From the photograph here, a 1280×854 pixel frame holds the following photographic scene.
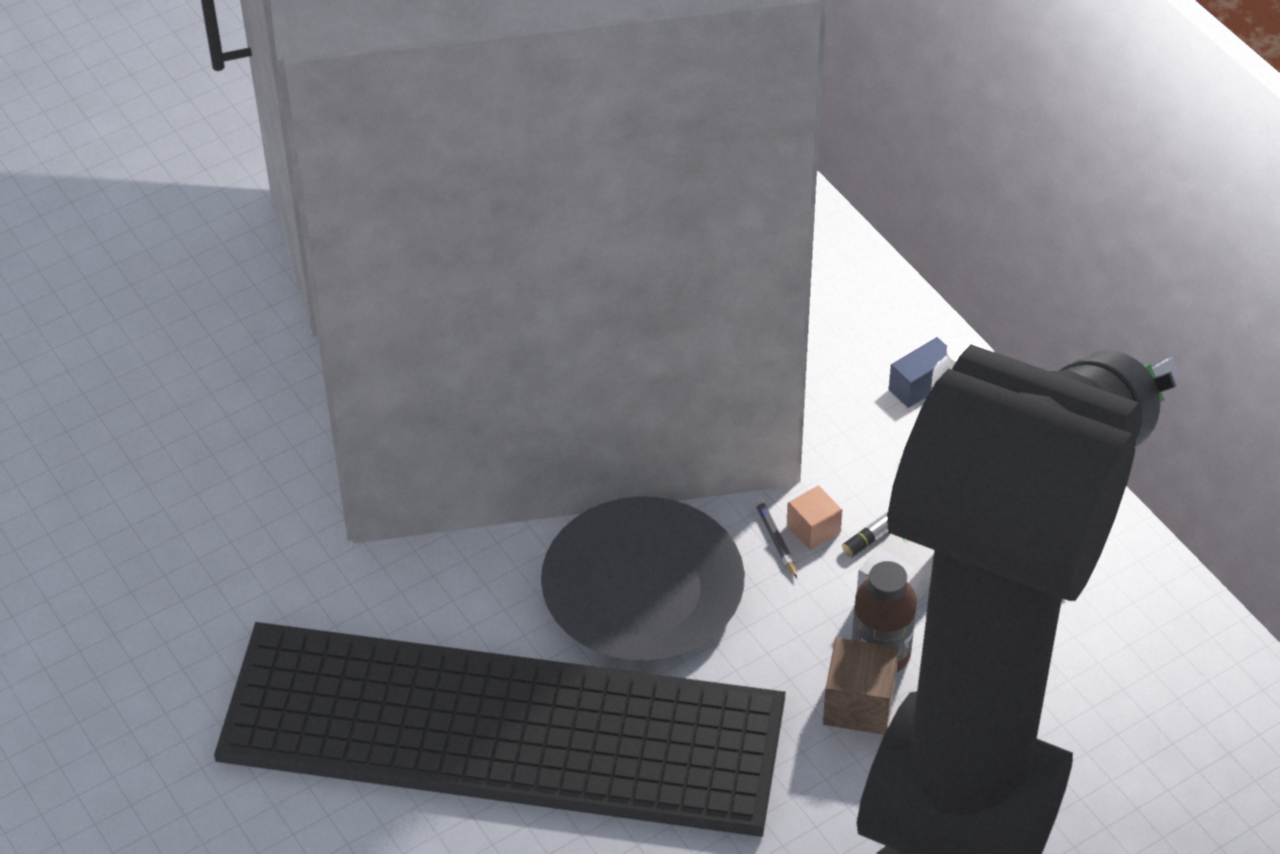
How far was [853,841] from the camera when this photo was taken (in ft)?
7.152

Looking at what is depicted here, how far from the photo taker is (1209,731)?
224.1cm

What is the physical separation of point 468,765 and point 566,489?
0.270m

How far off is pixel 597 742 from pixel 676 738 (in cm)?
6.2

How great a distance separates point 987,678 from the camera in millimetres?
1804

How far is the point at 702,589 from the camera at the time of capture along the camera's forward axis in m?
2.328

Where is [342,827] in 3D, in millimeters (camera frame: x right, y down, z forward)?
(-230, 309, 2192)

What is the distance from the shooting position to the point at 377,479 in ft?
7.577

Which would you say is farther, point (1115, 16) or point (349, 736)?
point (1115, 16)

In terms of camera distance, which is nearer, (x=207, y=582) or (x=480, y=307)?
(x=480, y=307)

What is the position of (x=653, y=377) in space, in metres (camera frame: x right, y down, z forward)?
(0.011, -0.040, 2.267)

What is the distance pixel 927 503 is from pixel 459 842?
645 mm

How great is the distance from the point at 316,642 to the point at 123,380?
352 mm

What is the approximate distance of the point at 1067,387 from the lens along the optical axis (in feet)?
6.083

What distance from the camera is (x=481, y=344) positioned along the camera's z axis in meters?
2.204

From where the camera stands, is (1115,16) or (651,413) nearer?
(651,413)

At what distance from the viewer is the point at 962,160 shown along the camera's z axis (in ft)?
9.720
